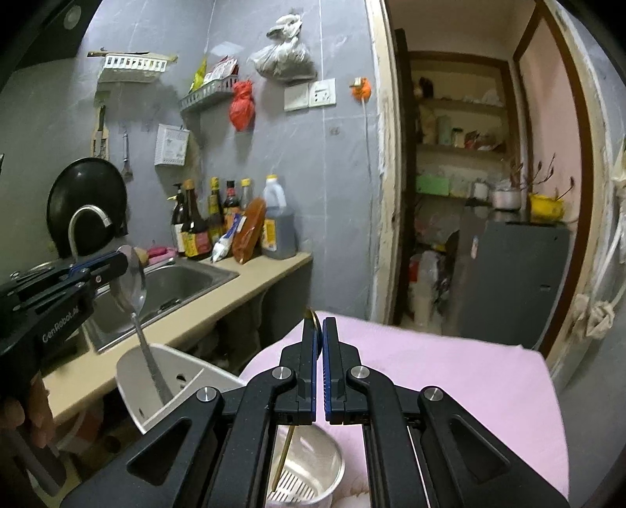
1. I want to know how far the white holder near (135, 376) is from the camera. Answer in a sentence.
Measured from the camera, the white holder near (135, 376) is 5.7 inches away.
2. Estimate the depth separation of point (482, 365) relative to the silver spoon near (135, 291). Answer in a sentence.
The depth of point (482, 365) exceeds that of the silver spoon near (135, 291) by 4.5 inches.
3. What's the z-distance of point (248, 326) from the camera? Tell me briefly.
Point (248, 326) lies at roughly 32.2 inches from the camera.
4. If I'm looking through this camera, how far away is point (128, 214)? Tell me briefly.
Point (128, 214) sits 25.7 inches from the camera.
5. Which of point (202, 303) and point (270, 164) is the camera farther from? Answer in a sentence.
Between point (202, 303) and point (270, 164), the one lying at greater depth is point (270, 164).
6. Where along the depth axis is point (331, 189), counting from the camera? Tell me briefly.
The range from the camera to point (331, 189) is 26.5 inches.
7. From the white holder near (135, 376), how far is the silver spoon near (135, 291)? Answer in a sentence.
The actual distance between the white holder near (135, 376) and the silver spoon near (135, 291) is close to 2.9 inches.
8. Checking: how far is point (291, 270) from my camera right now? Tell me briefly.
The distance from the camera to point (291, 270) is 26.6 inches.
